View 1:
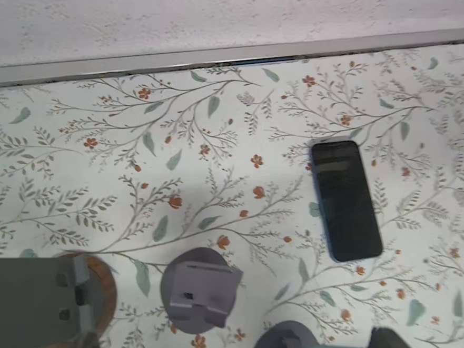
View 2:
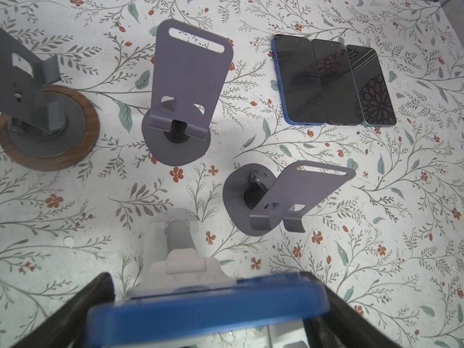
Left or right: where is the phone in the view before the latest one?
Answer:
Right.
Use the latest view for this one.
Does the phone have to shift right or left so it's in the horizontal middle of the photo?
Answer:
Left.
